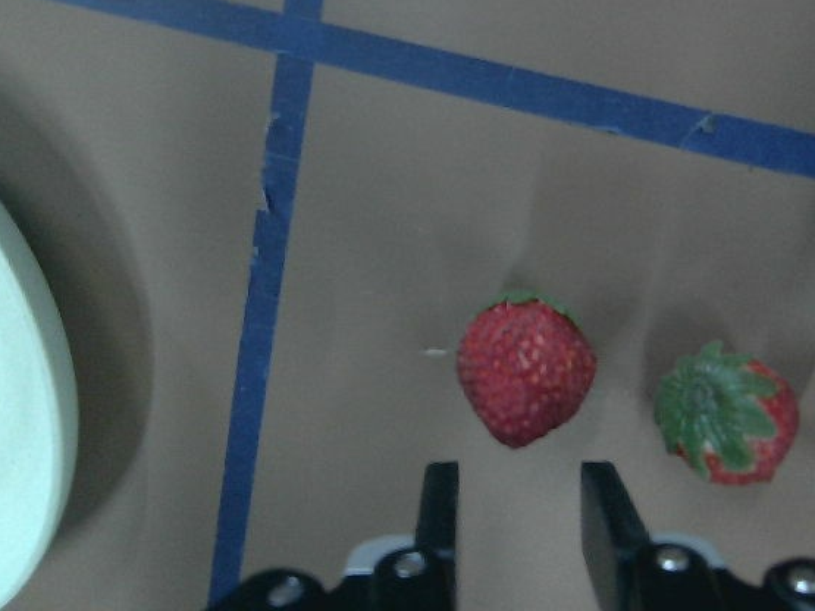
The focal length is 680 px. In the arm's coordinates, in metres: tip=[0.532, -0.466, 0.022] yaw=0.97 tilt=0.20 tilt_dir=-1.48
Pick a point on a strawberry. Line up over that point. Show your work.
Strawberry: pixel (526, 364)
Spot straight below the gripper: (529, 443)
Error right in the image ≈ 0.001 m
Error up in the image ≈ 0.034 m
Image right, in the arm's axes = (cos(yaw), sin(yaw)) = (cos(0.97), sin(0.97)) = (0.565, 0.825)
Image up, in the arm's axes = (-sin(yaw), cos(yaw)) = (-0.825, 0.565)
Move = error right × image right + error up × image up = 0.001 × (0.565, 0.825) + 0.034 × (-0.825, 0.565) = (-0.027, 0.020) m
Goal = tip + move = (0.532, -0.466) + (-0.027, 0.020) = (0.505, -0.446) m
Length of the move = √((-0.027)² + 0.020²) = 0.034 m
Lined up before moving (within 0.02 m)? 0.034 ≥ 0.02, so no
